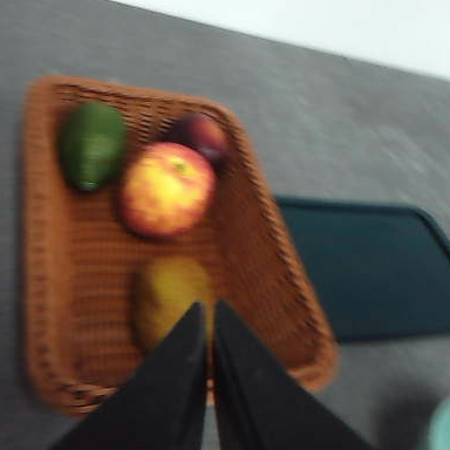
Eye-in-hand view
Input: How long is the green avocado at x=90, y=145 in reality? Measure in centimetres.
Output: 7.5
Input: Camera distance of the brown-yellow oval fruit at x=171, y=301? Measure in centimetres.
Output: 34.0
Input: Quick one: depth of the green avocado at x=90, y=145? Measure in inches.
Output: 16.2
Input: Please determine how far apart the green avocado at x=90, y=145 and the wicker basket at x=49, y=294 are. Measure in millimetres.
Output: 140
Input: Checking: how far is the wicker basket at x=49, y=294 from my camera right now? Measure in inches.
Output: 12.1
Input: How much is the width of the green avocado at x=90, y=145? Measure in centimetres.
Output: 5.3
